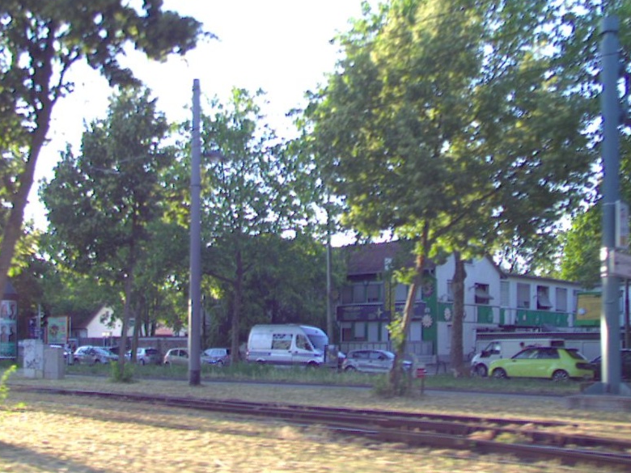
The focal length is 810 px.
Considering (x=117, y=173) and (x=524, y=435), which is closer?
(x=524, y=435)

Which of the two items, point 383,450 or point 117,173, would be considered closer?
point 383,450

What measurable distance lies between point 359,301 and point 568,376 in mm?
31507

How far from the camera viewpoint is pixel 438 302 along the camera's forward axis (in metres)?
57.3

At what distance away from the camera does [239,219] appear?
44390 mm

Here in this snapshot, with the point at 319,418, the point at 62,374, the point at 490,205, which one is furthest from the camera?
the point at 62,374

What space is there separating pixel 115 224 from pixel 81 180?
178cm

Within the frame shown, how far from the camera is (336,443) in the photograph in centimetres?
1102

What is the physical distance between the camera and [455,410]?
1579 centimetres

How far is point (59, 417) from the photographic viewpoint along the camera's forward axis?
13.2m

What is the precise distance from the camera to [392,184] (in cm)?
1945

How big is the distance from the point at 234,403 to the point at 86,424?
544 cm

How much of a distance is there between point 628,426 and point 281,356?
95.5 feet

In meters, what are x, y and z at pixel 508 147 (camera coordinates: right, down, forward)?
(4.00, -1.78, 17.47)

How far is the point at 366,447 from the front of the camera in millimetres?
9584

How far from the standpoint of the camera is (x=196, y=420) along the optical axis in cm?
1306

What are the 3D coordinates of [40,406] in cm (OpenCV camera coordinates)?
(-559, 333, 1583)

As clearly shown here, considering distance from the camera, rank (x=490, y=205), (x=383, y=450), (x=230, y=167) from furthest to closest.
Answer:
(x=230, y=167), (x=490, y=205), (x=383, y=450)

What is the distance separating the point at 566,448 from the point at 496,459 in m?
1.67

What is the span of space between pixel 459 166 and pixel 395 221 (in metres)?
2.29

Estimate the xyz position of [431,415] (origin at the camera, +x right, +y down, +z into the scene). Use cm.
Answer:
(207, 311, 1435)

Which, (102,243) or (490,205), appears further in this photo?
(102,243)

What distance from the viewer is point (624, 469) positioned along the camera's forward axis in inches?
344
